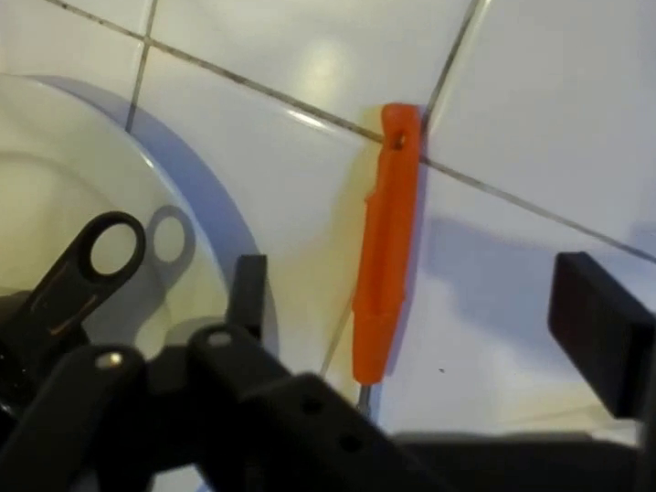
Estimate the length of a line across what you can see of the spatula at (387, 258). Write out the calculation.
Real size ≈ 1.6 cm
Opposite edges: (361, 255), (407, 261)
Size in the image = √((407 − 361)² + (261 − 255)²) = 46 px
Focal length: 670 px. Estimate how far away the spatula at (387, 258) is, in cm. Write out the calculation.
Distance = focal length × real size ÷ size in the image = 670 × 1.6 ÷ 46 = 23.3 cm
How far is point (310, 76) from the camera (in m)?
0.238
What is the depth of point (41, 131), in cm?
26.5
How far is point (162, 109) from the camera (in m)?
0.266
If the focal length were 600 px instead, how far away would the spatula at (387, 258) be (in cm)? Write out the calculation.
Distance = focal length × real size ÷ size in the image = 600 × 1.6 ÷ 46 = 20.9 cm
